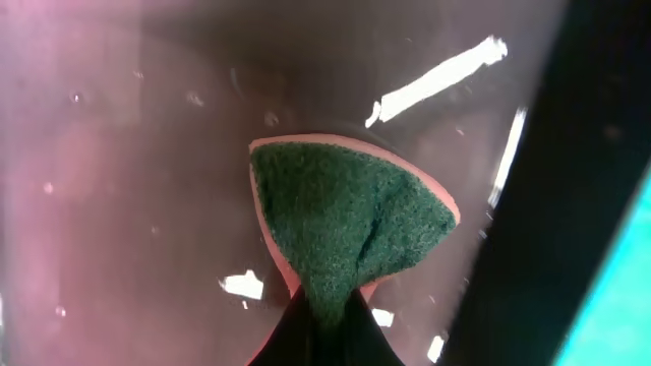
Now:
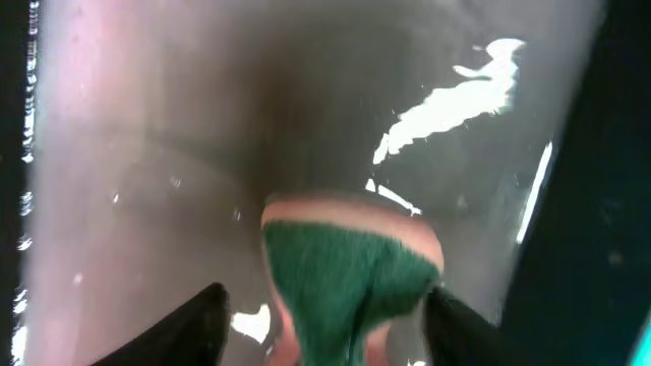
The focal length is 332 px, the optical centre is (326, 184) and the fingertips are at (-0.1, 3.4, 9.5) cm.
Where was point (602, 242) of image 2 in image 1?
[599, 119]
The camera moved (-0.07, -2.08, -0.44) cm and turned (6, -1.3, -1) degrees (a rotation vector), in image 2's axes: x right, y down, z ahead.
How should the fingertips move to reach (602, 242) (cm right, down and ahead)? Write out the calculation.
In image 1: (599, 119)
Lens distortion: small
With the camera's turn undone = (599, 119) rotated by (-6, 1.3, 1) degrees = (609, 158)
Disparity in y = 158 - 242 = -84 px
Pixels from centre = 158 - 184 = -26 px
Depth = (focal length · move down - pixels from centre · move ahead) / disparity = (332 · (-2.08) - (-26) · (-0.44)) / (-84) = (-690.56 - 11.44) / (-84) = -702 / (-84) = 8.4 cm
Right of the camera ≈ 7.1 cm
Down from the camera ≈ 1.5 cm
From the fingertips = (right, down, depth) - fingertips = (7.1, 1.5, 8.4) - (-0.1, 3.4, 9.5) = (7.2, -1.9, -1.1) cm
Between the fingers? no
